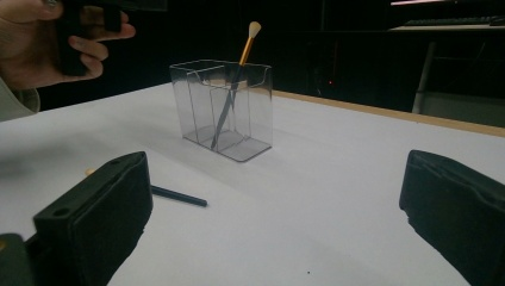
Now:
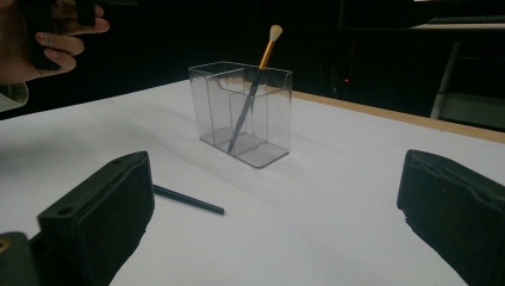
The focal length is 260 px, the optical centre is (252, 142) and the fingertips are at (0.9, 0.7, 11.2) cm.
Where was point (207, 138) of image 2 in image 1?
[191, 136]
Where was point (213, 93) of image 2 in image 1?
[194, 89]
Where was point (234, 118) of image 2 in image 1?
[215, 114]
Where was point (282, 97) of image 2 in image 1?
[263, 91]
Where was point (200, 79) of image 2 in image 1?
[181, 75]
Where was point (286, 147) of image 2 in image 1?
[268, 141]
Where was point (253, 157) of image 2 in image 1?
[235, 152]
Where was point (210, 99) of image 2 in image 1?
[191, 95]
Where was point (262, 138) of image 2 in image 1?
[244, 134]
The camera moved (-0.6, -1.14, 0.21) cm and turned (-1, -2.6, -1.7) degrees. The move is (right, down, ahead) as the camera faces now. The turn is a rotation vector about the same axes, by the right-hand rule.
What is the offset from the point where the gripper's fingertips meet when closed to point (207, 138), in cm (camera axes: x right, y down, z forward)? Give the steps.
Match in image 1: (191, 136)
Lens distortion: small
Corrected for the turn = (191, 136) rotated by (1, 2.6, 1.7) degrees = (204, 130)
Shift in y = 130 − 138 = -8 px, too small to triangulate
Depth ≈ 35.7 cm
Right of the camera = (x − centre x) × depth ÷ focal length = (207 − 252) × 35.7 ÷ 260 = -6.2 cm
Down from the camera = (y − centre y) × depth ÷ focal length = (138 − 142) × 35.7 ÷ 260 = -0.5 cm
Offset = (right, down, depth) − fingertips = (-6.2, -0.5, 35.7) − (0.9, 0.7, 11.2) = (-7.1, -1.2, 24.5) cm
Between the fingers? no
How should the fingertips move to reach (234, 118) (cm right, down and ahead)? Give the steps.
Match in image 1: (215, 114)
Lens distortion: small
Corrected for the turn = (215, 114) rotated by (1, 2.6, 1.7) degrees = (228, 109)
Shift in y = 109 − 118 = -9 px, too small to triangulate
Depth ≈ 29.4 cm
Right of the camera = (x − centre x) × depth ÷ focal length = (234 − 252) × 29.4 ÷ 260 = -2.0 cm
Down from the camera = (y − centre y) × depth ÷ focal length = (118 − 142) × 29.4 ÷ 260 = -2.7 cm
Offset = (right, down, depth) − fingertips = (-2.0, -2.7, 29.4) − (0.9, 0.7, 11.2) = (-2.9, -3.4, 18.2) cm
Between the fingers? no
